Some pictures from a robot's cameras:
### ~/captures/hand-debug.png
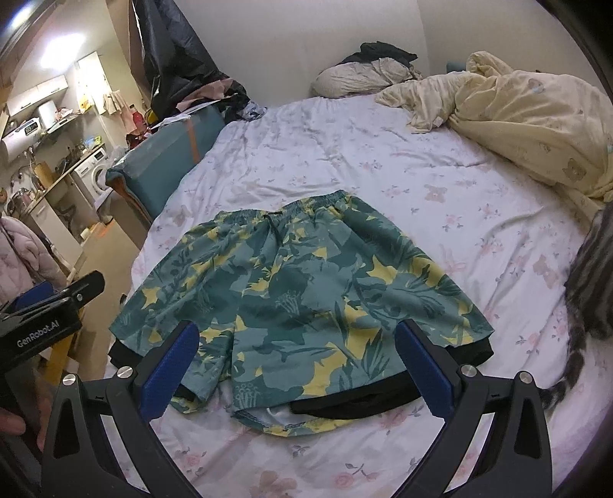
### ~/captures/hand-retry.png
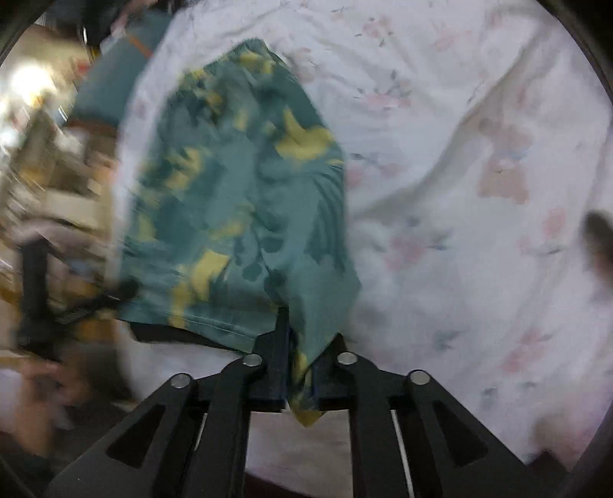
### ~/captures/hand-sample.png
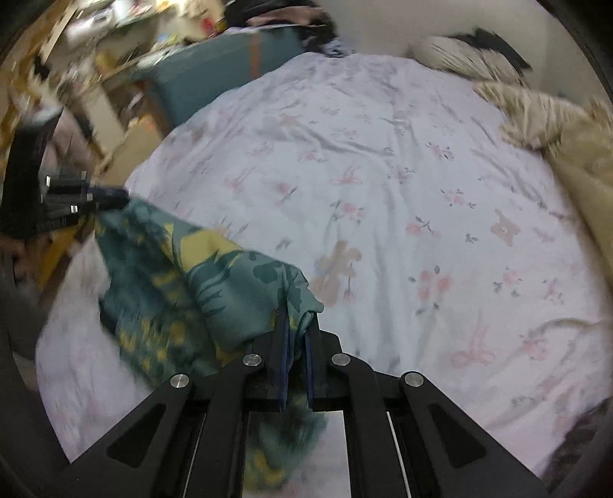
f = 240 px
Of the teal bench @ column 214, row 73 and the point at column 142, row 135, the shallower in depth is the teal bench @ column 214, row 73.
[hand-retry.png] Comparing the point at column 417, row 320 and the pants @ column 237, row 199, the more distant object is the pants @ column 237, row 199.
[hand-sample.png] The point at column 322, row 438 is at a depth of 155 mm.
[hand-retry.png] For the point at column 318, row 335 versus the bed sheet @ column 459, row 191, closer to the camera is the point at column 318, row 335.
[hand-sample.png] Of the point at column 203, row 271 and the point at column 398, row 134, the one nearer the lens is the point at column 203, row 271.
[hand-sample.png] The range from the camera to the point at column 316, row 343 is 86 mm.
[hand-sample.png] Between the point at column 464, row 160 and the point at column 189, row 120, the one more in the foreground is the point at column 464, row 160.
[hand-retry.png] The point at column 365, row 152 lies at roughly 159 mm from the camera.
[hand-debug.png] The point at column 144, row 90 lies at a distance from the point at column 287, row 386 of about 1351 mm.
